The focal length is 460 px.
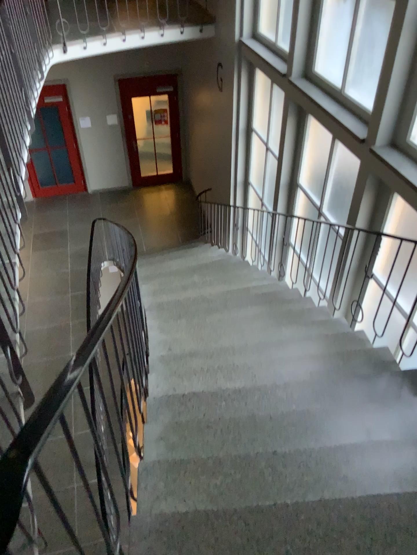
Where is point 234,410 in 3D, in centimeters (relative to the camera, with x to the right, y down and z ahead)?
(15, 75, 248)

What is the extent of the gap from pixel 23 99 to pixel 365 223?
2726mm

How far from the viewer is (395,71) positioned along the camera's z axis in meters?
3.12

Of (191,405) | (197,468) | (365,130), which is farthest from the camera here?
(365,130)

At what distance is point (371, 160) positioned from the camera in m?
3.49

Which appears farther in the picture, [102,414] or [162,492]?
[162,492]

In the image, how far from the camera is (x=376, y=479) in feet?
6.04

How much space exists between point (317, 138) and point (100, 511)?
4.06 meters

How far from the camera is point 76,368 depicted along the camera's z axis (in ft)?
3.63

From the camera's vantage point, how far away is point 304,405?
246 cm

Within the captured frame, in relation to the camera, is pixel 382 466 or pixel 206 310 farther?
pixel 206 310

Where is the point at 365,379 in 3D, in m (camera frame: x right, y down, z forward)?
(0.93, 0.64, 2.73)

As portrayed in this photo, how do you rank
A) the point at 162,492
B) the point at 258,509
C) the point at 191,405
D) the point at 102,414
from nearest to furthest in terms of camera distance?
the point at 102,414 → the point at 258,509 → the point at 162,492 → the point at 191,405

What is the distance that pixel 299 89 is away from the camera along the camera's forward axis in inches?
178

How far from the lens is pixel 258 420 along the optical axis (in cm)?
235

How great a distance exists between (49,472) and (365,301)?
3.21m

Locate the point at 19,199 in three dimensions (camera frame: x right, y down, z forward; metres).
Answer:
(-1.15, -0.44, 2.81)

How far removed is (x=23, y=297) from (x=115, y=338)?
32.3 inches

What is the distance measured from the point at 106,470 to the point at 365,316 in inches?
112

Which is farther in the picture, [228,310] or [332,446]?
[228,310]

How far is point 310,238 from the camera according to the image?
14.5ft

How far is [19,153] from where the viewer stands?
292 centimetres

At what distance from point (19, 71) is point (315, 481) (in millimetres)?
3097
